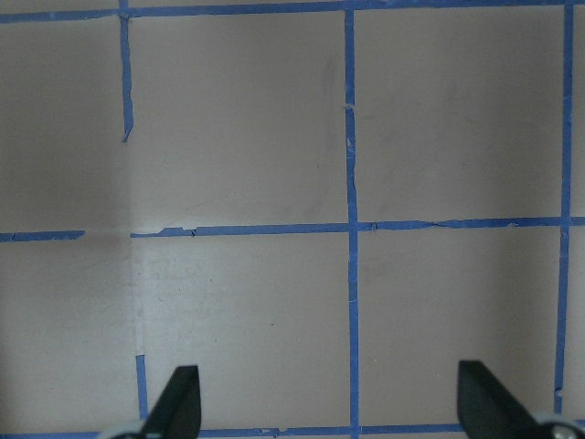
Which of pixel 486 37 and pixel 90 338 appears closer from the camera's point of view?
pixel 486 37

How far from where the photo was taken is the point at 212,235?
18.83 inches

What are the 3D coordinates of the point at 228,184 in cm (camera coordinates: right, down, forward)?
(-7.4, -3.9, 47.3)

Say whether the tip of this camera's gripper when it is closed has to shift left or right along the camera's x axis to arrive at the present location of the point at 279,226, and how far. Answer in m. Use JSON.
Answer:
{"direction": "left", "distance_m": 0.029}

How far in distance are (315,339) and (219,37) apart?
0.352 meters

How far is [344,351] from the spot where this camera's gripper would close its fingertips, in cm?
34.5

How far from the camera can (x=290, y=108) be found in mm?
465

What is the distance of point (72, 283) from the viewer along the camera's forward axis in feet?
1.588

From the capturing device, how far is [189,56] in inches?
18.16

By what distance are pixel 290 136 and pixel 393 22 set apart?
0.539 feet

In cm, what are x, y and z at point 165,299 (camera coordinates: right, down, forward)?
(-14.7, 9.1, 48.5)

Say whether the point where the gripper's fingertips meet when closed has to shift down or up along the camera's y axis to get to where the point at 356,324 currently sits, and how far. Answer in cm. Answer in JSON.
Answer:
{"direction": "down", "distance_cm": 6.2}

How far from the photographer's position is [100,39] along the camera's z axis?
1.510ft

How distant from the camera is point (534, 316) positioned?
0.484 m

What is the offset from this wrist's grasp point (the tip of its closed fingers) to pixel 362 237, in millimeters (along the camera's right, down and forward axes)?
(65, -38, 317)

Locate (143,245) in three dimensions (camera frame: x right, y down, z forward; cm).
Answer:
(-17.1, 2.9, 48.0)

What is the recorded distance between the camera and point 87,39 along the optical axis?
460mm

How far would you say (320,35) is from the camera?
18.04 inches

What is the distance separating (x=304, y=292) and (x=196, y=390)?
1.130ft

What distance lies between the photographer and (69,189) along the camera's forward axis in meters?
0.475

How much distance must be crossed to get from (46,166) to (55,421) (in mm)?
298

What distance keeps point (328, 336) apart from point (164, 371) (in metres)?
0.195

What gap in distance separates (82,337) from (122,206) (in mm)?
161
